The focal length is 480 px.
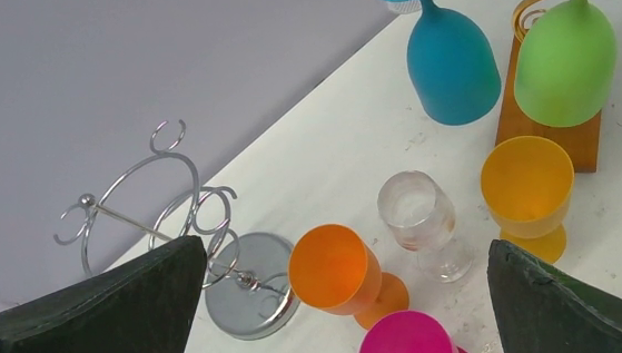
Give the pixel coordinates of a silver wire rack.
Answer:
(249, 298)

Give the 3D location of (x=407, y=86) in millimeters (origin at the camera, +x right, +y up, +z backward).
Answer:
(148, 136, -720)

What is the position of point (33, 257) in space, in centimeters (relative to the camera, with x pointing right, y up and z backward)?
(-39.6, -11.8, -72.9)

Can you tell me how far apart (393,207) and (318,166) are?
0.955 ft

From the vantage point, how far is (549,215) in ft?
1.293

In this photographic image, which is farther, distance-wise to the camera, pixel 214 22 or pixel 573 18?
pixel 214 22

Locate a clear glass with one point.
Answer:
(417,211)

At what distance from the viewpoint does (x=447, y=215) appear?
1.472 ft

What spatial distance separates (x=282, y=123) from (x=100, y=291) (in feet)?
2.313

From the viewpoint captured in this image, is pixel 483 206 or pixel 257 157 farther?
pixel 257 157

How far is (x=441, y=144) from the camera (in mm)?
652

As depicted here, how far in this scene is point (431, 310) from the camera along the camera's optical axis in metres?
0.559

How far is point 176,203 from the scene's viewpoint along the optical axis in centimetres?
79.8

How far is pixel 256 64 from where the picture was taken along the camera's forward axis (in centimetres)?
72.7

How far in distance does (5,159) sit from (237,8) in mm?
341

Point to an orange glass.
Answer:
(335, 267)

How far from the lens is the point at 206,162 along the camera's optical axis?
79.3 centimetres

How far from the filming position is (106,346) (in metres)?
0.096

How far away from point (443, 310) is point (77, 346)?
52.2 cm

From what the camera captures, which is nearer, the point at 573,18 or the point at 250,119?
the point at 573,18
